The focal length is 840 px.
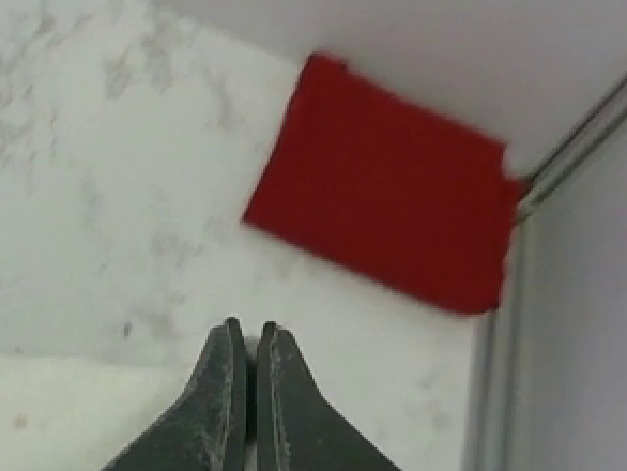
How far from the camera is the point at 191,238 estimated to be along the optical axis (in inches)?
26.47

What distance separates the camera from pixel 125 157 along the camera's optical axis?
27.25 inches

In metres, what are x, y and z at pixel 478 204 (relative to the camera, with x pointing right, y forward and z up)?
(0.146, 0.758, 0.028)

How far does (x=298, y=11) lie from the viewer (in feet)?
2.570

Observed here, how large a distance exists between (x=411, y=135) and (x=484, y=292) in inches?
6.50

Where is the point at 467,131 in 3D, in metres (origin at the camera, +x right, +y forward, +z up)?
(0.146, 0.805, 0.098)

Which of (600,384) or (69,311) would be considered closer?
(69,311)

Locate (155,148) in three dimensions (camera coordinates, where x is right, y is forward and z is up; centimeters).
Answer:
(-13.5, 70.7, 7.4)

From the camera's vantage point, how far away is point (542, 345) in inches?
29.57

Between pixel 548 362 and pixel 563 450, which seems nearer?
pixel 563 450

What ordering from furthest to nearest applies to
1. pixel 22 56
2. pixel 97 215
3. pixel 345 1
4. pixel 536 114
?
pixel 536 114, pixel 345 1, pixel 22 56, pixel 97 215

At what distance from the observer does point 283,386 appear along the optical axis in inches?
4.47

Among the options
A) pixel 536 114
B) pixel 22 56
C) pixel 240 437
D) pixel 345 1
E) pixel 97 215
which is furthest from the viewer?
pixel 536 114

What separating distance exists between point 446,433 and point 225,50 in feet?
1.335

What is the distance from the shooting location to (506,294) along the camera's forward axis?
30.49 inches

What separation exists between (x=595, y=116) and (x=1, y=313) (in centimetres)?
55.9

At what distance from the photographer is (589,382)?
676mm

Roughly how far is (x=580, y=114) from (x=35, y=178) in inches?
19.92

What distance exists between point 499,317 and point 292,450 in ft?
2.225

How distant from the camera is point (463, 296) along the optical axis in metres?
0.700

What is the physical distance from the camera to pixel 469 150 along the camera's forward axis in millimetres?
791

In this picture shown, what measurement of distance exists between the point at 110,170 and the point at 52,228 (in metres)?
0.076

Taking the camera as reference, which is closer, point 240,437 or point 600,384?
point 240,437
